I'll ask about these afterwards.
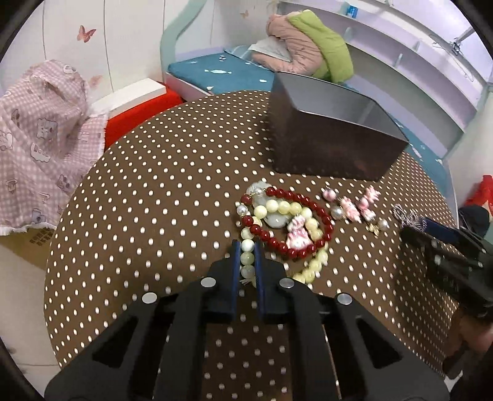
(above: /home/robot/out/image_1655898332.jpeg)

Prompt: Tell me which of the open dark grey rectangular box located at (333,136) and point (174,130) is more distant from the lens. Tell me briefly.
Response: Point (174,130) lies farther out.

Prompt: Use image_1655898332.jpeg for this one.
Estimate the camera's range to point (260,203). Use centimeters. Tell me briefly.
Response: It's 14.0 centimeters away.

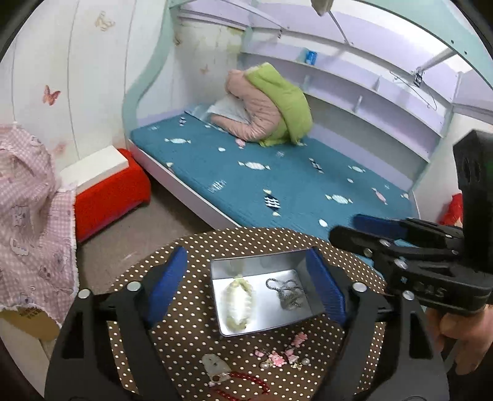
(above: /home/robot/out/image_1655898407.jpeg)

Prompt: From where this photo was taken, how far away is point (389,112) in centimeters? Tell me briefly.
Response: Roughly 100.4 centimeters from the viewpoint.

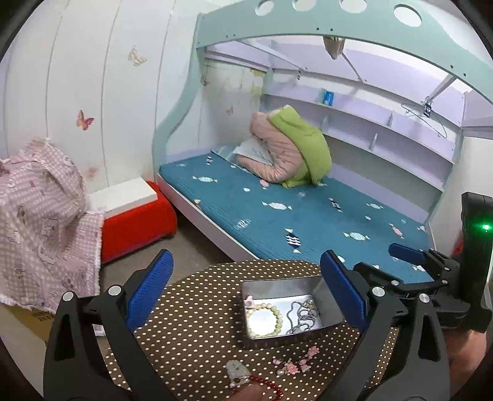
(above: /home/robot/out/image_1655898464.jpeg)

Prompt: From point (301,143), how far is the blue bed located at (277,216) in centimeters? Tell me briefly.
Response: I get 56.2 centimeters.

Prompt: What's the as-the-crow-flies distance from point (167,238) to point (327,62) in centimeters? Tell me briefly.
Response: About 198.5 centimeters apart.

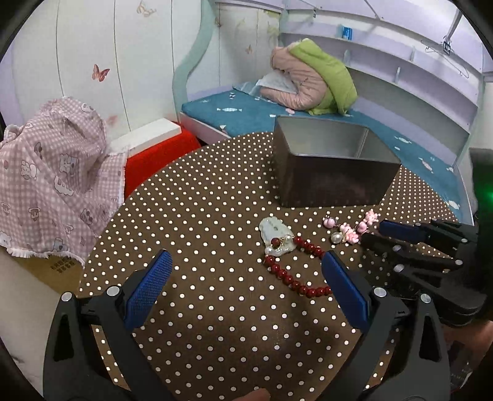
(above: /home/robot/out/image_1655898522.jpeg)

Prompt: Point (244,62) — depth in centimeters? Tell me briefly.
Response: It's about 136.4 centimeters away.

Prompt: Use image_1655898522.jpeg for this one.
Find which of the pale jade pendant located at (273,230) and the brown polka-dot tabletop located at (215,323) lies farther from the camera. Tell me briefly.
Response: The pale jade pendant sits farther back.

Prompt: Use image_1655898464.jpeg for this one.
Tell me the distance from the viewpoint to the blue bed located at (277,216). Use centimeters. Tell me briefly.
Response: Maybe 101.3 centimeters.

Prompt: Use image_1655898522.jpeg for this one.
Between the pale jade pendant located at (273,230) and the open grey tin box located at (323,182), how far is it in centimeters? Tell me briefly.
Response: It's about 7.0 centimeters.

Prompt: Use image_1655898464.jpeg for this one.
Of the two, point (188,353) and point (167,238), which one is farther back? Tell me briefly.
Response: It would be point (167,238).

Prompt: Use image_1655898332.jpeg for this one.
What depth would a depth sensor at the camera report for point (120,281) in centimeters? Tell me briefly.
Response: The depth is 10.3 centimeters.

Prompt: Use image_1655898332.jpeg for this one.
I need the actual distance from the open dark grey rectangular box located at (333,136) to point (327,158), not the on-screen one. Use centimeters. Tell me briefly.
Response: Roughly 2.6 centimeters in a straight line.

